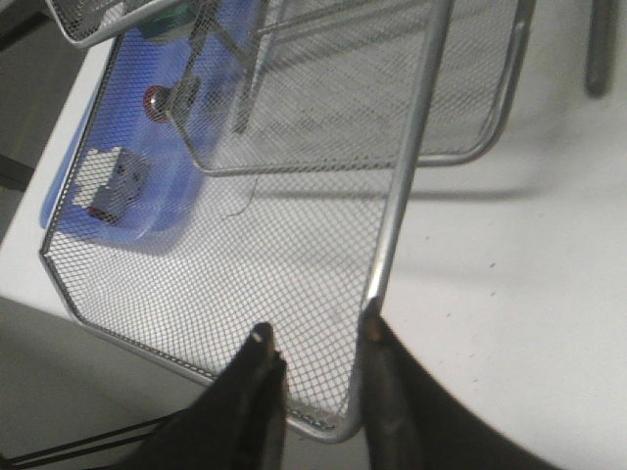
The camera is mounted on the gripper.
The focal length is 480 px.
Prompt: Which is the more faraway one, the spot at (300,250) or the spot at (376,416)?
Response: The spot at (300,250), it's more distant.

Prompt: How far does the spot at (395,279) lie from the point of view of this shot? Use meters.
Response: Roughly 0.276 metres from the viewpoint.

Prompt: The spot at (300,250) to the spot at (376,416), how far? Use meters.
Response: Around 0.235 metres, point to point.

Prompt: From this vantage point, how far off is the spot at (466,211)? Use meters.
Response: The camera is 0.263 metres from the spot at (466,211).

Prompt: I need the actual distance from the spot at (395,279) to the spot at (600,214), not the on-screen one. Use meters.
Response: Around 0.106 metres.

Prompt: Camera distance of the spot at (268,231)? Use meters.
Response: 0.358 metres from the camera.

Prompt: What is the depth value of the spot at (135,177)? Use meters.
Response: Looks like 0.467 metres.

Prompt: Is the camera more than 0.13 metres away from the spot at (600,214)? Yes or no?
Response: Yes

